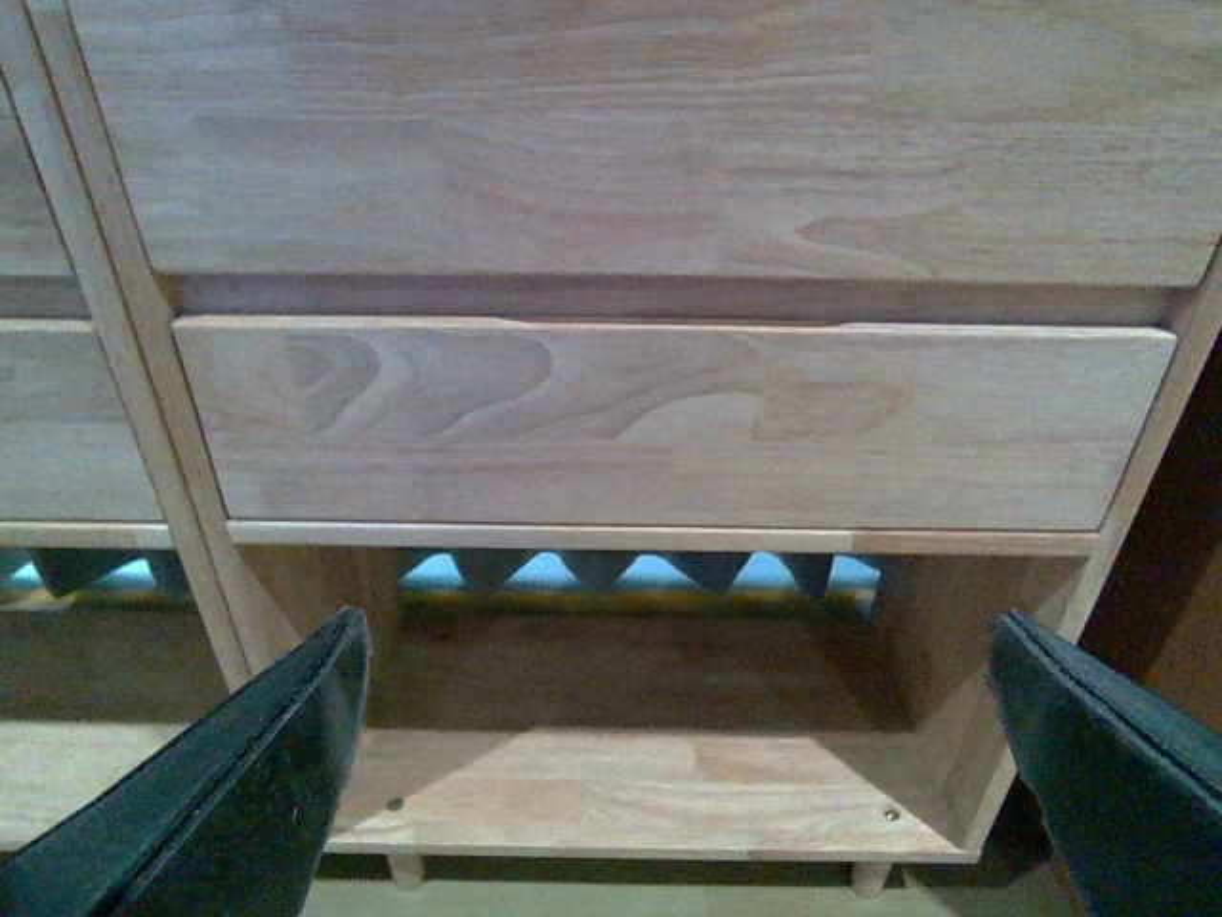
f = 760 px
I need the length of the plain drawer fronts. 55.3 centimetres.
